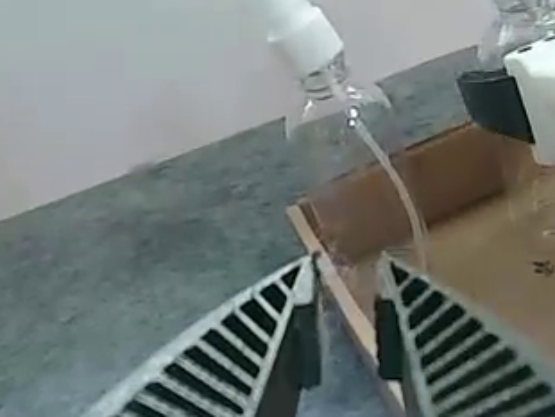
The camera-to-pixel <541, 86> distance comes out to 9.5 inches.
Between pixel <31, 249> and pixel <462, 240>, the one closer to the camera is pixel <462, 240>.
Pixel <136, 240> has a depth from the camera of 17.3 inches.
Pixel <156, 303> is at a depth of 15.3 inches.
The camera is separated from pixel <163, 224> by 17.4 inches.
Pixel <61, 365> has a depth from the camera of 14.8 inches.
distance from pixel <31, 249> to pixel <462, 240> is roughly 9.6 inches
